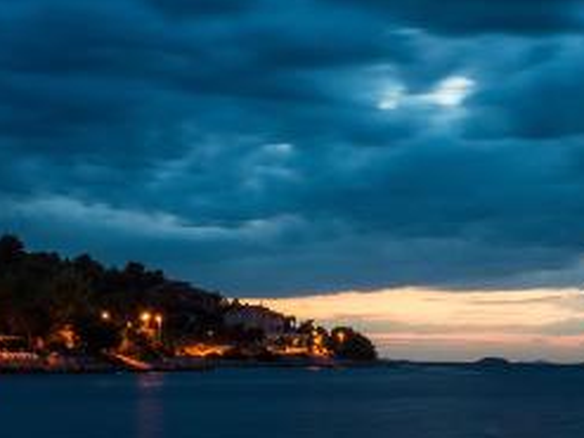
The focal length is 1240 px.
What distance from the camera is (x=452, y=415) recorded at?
76.8 m

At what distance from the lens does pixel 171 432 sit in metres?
59.5

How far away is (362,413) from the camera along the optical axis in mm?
79312

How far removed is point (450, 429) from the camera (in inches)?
2393

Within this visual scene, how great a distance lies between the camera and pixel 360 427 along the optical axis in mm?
62897

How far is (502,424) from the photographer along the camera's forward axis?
64.7 meters

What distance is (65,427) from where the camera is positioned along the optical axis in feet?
204

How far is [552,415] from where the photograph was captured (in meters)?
75.9

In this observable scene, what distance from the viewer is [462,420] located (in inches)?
2774
